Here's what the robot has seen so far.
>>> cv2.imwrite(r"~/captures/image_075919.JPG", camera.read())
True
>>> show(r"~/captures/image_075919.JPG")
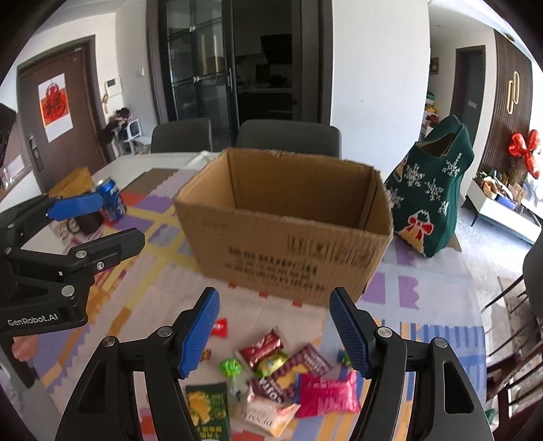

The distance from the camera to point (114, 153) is 65 in.
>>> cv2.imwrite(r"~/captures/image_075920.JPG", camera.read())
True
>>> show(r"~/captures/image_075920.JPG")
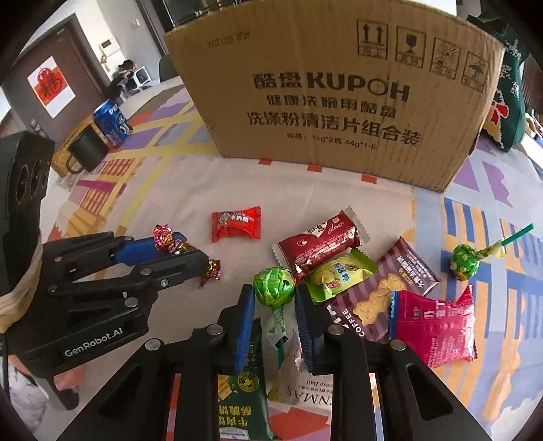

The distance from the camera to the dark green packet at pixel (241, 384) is 4 in.
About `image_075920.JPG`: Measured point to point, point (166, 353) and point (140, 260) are 4 in apart.
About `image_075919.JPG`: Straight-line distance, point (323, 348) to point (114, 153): 99 in.
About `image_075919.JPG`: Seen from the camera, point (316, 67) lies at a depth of 43 in.
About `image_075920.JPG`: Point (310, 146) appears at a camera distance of 6 in.
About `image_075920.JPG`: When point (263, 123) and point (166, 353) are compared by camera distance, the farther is point (263, 123).
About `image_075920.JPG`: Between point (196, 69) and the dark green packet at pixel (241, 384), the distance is 9 in.
